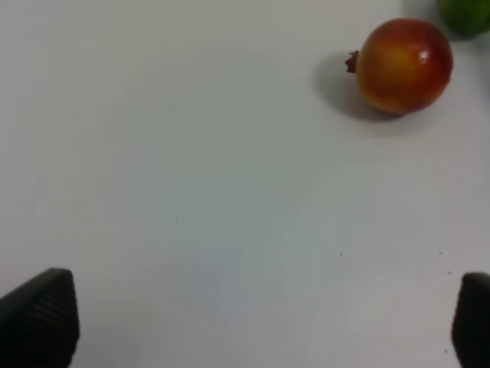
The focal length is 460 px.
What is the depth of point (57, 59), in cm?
48.9
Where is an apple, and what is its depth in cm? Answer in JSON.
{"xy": [403, 67], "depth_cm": 38.9}
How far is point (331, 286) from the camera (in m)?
0.360
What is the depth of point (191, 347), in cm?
33.9
